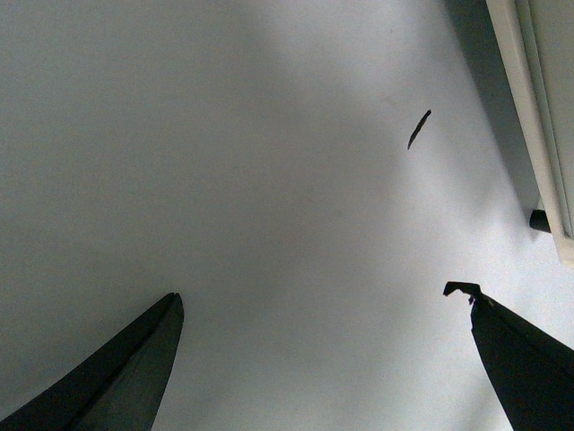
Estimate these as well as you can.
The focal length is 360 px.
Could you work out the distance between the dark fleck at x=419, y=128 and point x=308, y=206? Point x=308, y=206 lies at a distance from the dark fleck at x=419, y=128 of about 76 mm.
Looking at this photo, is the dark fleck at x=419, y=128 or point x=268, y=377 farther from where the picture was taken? Of the dark fleck at x=419, y=128 and point x=268, y=377, the more distant from the viewpoint is the dark fleck at x=419, y=128.
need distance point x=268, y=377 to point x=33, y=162 Taking depth into account, point x=268, y=377 and point x=33, y=162 are 100 mm apart.
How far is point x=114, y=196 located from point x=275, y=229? The distance from point x=114, y=196 to point x=275, y=229 is 51 mm.
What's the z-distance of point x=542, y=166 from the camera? From the lens, point x=542, y=166 is about 195 mm away.
